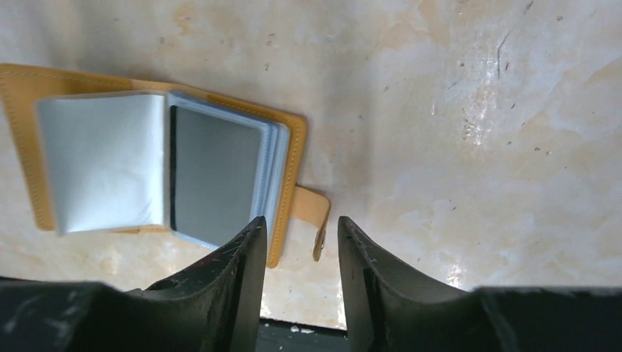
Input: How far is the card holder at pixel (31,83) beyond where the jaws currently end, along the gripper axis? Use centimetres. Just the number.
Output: 5.5
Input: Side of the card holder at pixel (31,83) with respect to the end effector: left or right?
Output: left
